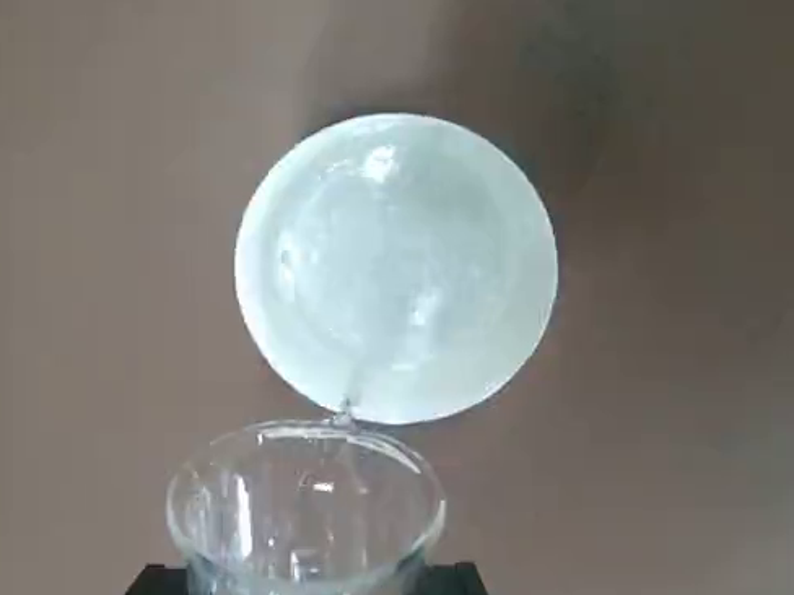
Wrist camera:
What's the distance to the white bowl located at column 396, row 251 from the camera position (inches)?
10.0 inches
Ignore everything else; how wide is the white bowl located at column 396, row 251 (inches)?
4.6 inches
